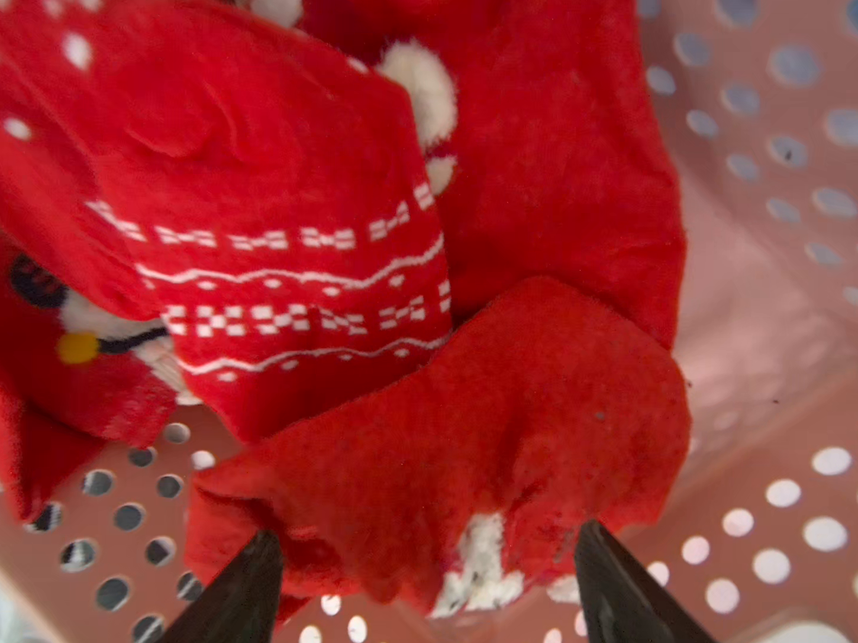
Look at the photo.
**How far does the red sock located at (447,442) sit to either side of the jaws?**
0.5 cm to the right

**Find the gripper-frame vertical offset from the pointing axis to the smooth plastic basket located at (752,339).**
2.6 cm up

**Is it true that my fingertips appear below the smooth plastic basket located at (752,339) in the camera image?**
yes

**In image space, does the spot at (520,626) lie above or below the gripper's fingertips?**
below

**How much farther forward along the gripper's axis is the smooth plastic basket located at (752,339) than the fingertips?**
about 5.1 cm

